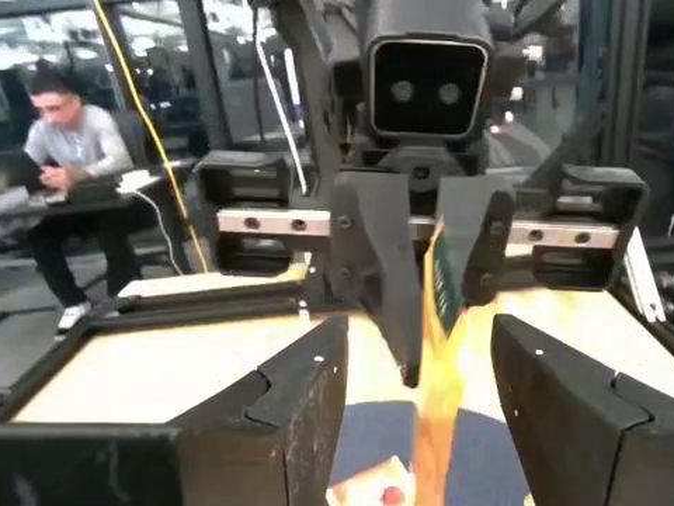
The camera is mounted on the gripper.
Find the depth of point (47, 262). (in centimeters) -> Approximately 237 centimeters
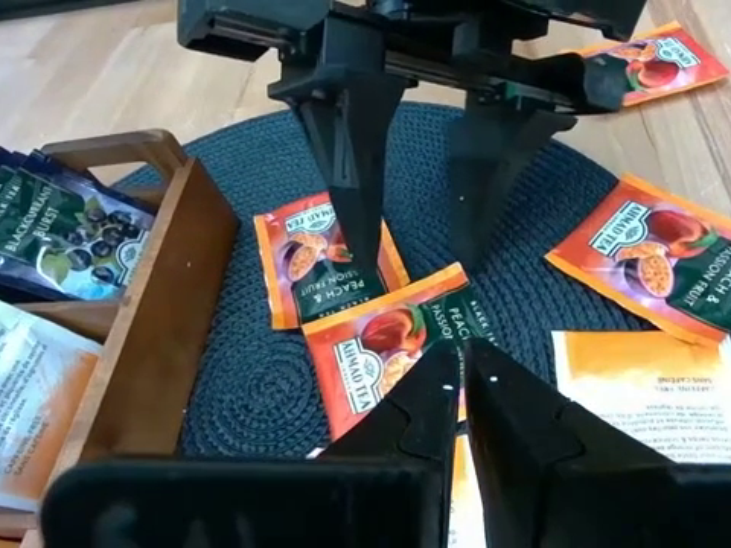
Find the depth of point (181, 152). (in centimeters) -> Approximately 24 centimeters
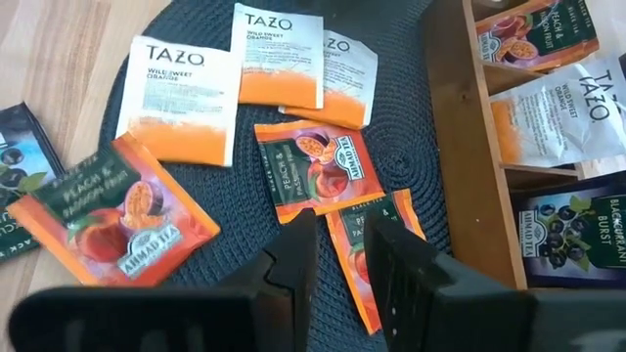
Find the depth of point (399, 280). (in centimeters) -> Approximately 8 centimeters
